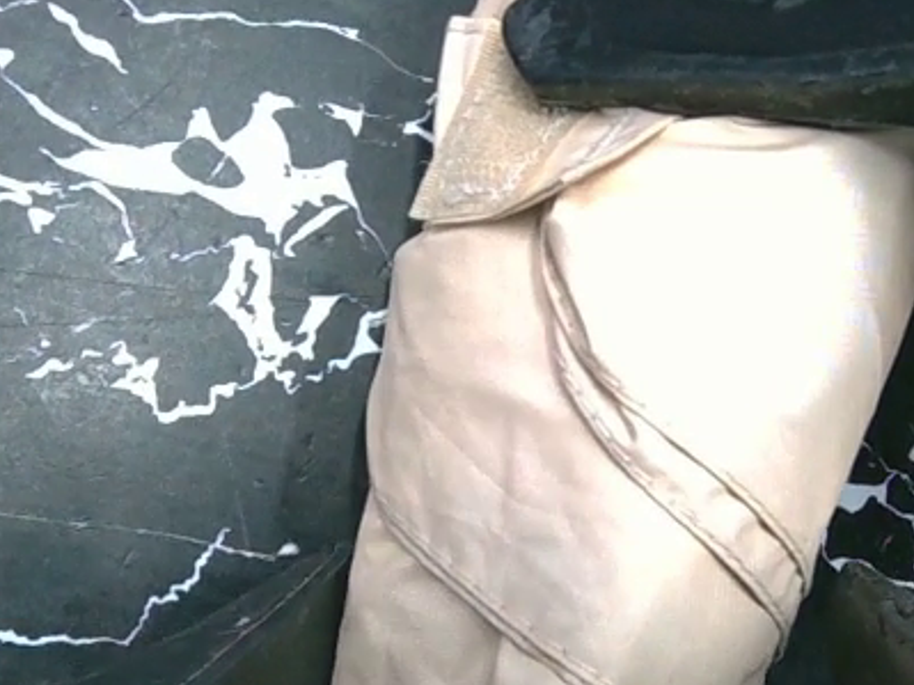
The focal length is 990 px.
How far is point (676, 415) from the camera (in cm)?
11.0
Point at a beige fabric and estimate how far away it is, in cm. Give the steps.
Position in the image: (658, 271)
Endpoints: (379, 371), (843, 476)
Span in pixels = √((843 − 379)² + (476 − 371)²) = 476 px
Physical span ≈ 5.7 cm
Depth = focal length × physical span ÷ span in pixels = 990 × 5.7 ÷ 476 = 11.9 cm
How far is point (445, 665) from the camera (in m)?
0.114
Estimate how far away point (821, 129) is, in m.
0.113
